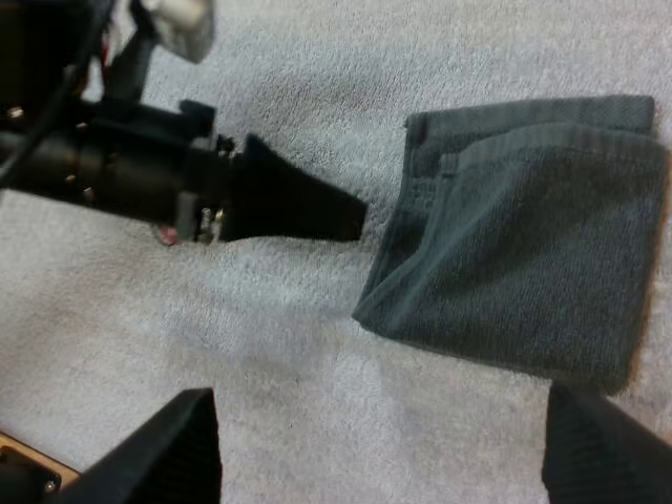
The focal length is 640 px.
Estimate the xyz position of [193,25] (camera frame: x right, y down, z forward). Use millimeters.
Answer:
(-69, -108, 296)

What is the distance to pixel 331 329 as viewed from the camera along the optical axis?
0.415m

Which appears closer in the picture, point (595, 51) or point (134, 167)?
point (134, 167)

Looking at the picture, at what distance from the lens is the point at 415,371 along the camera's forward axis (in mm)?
381

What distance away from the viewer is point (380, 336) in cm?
39.6

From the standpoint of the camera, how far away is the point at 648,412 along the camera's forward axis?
0.320 meters

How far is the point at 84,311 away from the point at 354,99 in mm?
279

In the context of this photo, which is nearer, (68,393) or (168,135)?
(168,135)

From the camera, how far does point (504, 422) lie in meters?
0.350

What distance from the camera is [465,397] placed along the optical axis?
1.191 ft

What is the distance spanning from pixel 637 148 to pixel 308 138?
0.220 m

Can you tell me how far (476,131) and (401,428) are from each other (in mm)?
188

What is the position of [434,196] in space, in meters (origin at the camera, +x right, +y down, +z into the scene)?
(0.056, -0.040, 0.396)

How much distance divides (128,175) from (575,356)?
9.41 inches

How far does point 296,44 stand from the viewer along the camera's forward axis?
494mm

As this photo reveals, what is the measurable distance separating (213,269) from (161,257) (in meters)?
0.055

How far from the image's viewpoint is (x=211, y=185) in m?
0.295

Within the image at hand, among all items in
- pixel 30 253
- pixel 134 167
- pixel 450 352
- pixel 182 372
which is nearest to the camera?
pixel 134 167

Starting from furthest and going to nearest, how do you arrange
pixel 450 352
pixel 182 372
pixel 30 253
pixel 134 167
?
pixel 30 253
pixel 182 372
pixel 450 352
pixel 134 167

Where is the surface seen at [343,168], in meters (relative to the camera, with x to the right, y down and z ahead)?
(0.000, -0.065, 0.443)

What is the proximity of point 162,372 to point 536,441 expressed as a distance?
0.271 meters

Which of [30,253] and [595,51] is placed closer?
[595,51]

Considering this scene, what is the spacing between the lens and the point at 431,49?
43.5 cm
